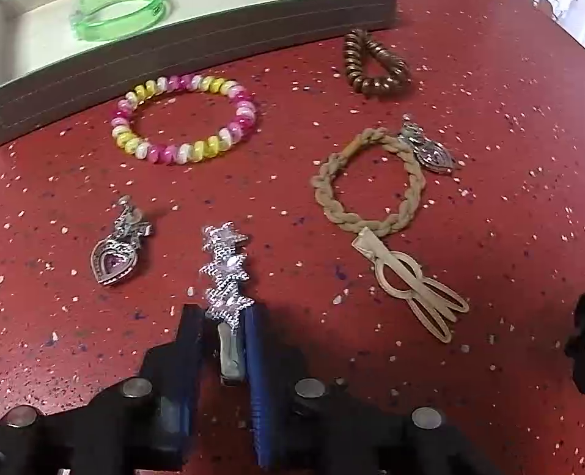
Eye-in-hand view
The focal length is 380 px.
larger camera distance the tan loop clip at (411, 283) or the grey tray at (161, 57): The grey tray.
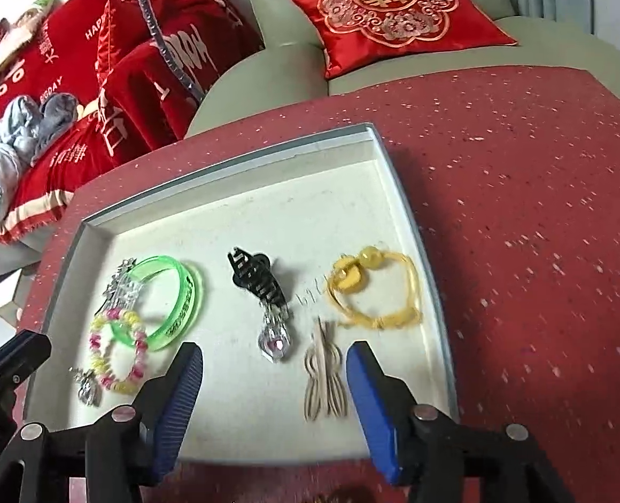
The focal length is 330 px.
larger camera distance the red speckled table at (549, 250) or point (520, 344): The red speckled table at (549, 250).
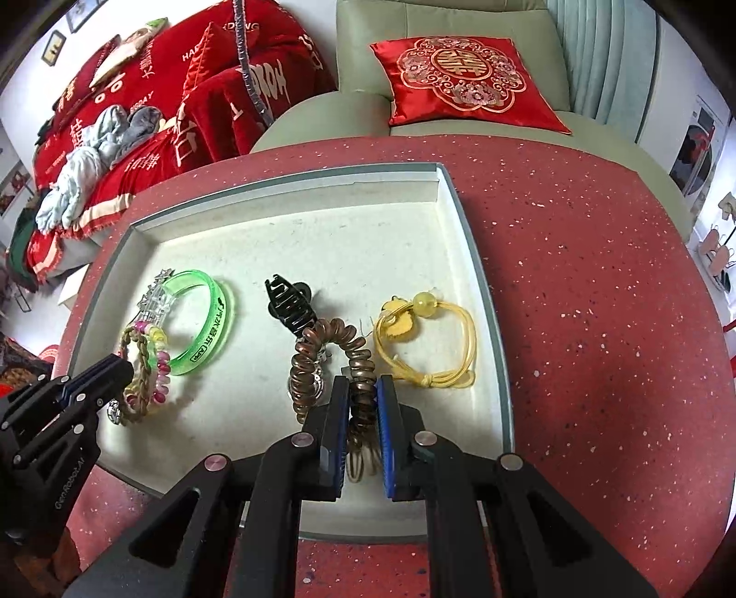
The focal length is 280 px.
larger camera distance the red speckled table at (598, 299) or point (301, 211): Point (301, 211).
